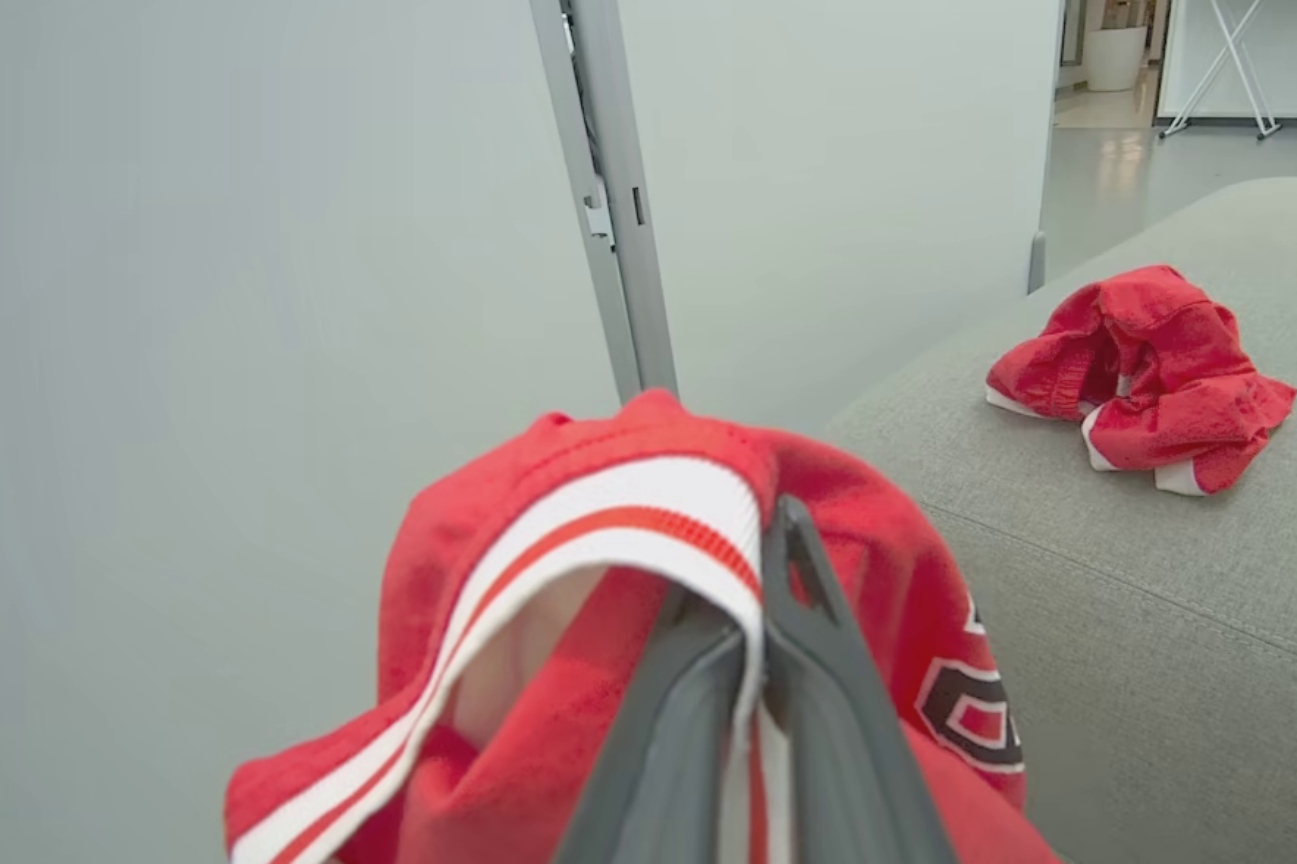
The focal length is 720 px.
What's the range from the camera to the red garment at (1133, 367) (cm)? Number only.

44.5

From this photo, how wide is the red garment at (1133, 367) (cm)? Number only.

14.2

